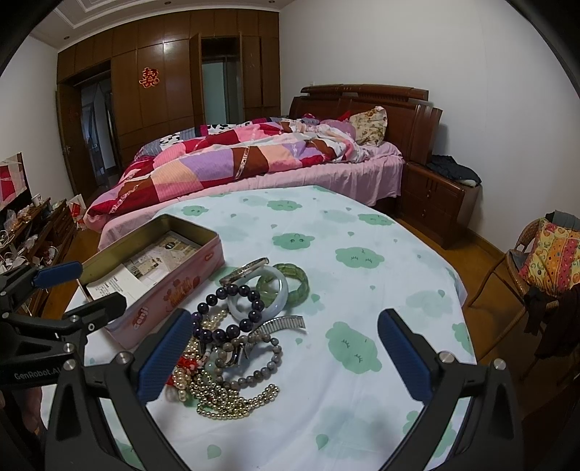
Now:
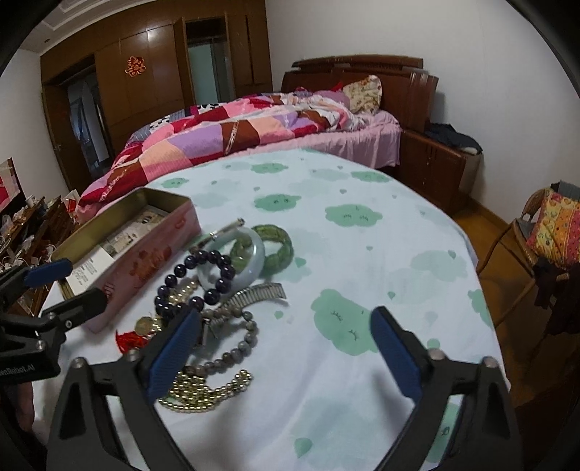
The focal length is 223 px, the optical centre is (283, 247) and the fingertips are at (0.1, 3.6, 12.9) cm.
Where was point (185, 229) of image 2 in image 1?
[212, 261]
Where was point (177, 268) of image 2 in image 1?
[208, 297]
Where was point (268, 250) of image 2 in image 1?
[290, 288]
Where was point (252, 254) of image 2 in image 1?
[278, 291]
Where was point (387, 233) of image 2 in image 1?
[388, 274]
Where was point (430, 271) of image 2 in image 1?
[421, 309]
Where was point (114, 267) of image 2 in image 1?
[150, 293]
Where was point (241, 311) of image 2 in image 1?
[270, 338]
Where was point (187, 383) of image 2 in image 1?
[224, 395]
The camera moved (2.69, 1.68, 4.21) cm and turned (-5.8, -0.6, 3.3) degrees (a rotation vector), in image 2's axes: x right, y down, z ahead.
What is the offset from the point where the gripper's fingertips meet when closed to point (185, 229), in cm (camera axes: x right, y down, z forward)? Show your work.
Same point in image 1: (212, 261)
Lens distortion: too large to triangulate
Depth by eye ≈ 25.3 cm
Right of the camera ≈ -11.9 cm
Down from the camera ≈ -2.2 cm
From the fingertips = (right, down, depth) − fingertips = (-11.9, -2.2, 25.3) − (0.1, 3.6, 12.9) = (-12.0, -5.8, 12.4) cm
Is that point where the fingertips would close? no
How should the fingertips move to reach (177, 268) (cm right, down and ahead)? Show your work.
Same point in image 1: (208, 297)
Lens distortion: too large to triangulate
Depth by eye ≈ 20.3 cm
Right of the camera ≈ -10.5 cm
Down from the camera ≈ 2.1 cm
From the fingertips = (right, down, depth) − fingertips = (-10.5, 2.1, 20.3) − (0.1, 3.6, 12.9) = (-10.6, -1.5, 7.4) cm
Is that point where the fingertips would close? no
